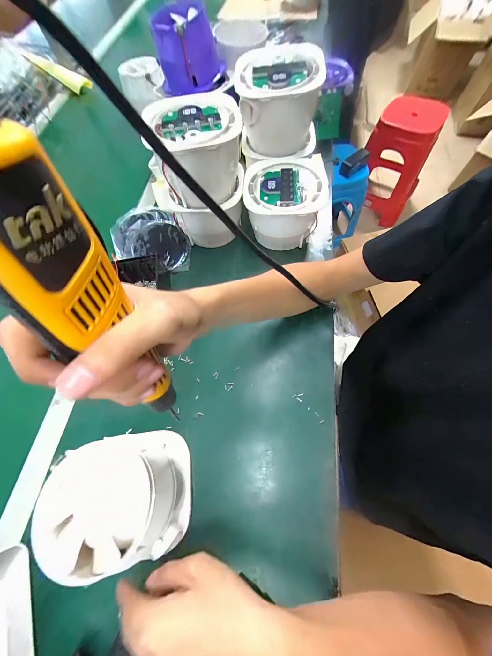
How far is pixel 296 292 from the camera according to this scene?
11.75 inches

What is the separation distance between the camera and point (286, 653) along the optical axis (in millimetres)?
177

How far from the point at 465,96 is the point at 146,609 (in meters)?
2.94

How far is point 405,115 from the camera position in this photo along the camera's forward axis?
1.18 meters

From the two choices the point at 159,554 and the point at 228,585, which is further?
the point at 159,554

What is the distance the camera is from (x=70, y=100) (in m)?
0.74

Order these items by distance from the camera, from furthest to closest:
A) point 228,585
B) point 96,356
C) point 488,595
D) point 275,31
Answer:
point 275,31 → point 488,595 → point 228,585 → point 96,356

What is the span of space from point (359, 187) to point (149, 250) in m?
1.04

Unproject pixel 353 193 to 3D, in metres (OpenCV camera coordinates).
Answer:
(0.486, -0.612, 1.080)

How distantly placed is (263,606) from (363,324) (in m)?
1.00

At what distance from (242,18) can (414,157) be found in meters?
0.98

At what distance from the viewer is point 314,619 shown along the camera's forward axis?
201mm

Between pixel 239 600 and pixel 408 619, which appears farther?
pixel 408 619

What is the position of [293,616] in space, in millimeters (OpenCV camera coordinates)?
(39, 237, 195)

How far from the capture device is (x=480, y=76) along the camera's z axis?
1634 millimetres

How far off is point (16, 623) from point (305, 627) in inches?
13.26

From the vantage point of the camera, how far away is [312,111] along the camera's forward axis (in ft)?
1.30

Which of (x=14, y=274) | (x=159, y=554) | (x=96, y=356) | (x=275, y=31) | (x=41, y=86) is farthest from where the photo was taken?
(x=275, y=31)

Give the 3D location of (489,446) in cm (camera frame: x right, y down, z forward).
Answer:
(27.4, 13.3, 26.7)

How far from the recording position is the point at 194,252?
480 millimetres

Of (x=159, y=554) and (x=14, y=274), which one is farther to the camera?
(x=159, y=554)

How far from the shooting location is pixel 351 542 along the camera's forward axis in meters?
0.42

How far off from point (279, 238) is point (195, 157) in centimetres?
18.4
